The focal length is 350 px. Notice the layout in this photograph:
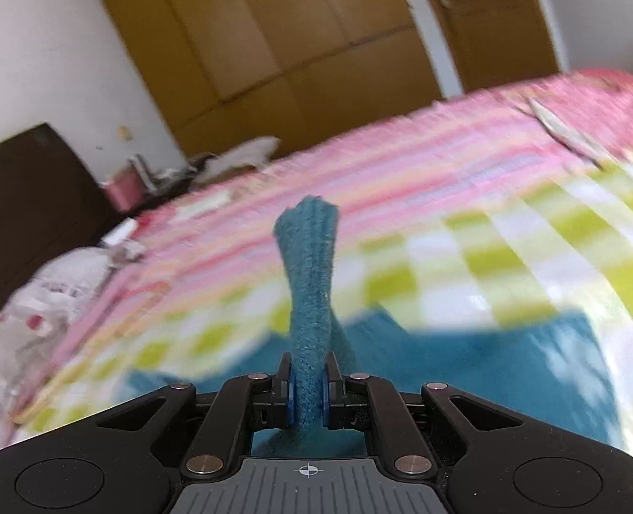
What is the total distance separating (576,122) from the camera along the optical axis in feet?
1.743

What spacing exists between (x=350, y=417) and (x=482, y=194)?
0.450 meters

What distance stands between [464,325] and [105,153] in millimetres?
1870

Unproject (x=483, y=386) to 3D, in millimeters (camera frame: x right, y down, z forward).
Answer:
(108, 82, 200)

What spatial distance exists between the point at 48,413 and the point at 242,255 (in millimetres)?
457

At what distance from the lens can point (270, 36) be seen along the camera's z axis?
179.7cm

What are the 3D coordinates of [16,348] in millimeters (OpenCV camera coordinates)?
(-600, 174, 504)

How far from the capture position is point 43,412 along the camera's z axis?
17.00 inches

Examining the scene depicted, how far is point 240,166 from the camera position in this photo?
129.9 cm

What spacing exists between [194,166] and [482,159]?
137.0 centimetres

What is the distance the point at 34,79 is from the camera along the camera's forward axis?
3.655 feet

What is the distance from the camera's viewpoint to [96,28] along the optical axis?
1.573 m

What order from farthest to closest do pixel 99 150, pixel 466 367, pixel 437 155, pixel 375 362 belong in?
pixel 99 150
pixel 437 155
pixel 375 362
pixel 466 367

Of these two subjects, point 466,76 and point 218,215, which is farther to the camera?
point 466,76

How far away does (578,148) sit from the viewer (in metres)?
0.431

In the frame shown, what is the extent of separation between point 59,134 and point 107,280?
917 millimetres

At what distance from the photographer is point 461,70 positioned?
2251mm

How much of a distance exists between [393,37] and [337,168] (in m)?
1.498

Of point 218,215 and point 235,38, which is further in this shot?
point 235,38

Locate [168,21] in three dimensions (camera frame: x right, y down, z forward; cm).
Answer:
(-91.7, -150.2, 173.3)

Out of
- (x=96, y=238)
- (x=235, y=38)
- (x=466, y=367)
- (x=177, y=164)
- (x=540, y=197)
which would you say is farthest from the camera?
(x=177, y=164)

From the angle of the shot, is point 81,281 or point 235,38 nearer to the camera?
point 81,281

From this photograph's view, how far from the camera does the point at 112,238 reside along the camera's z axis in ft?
3.737
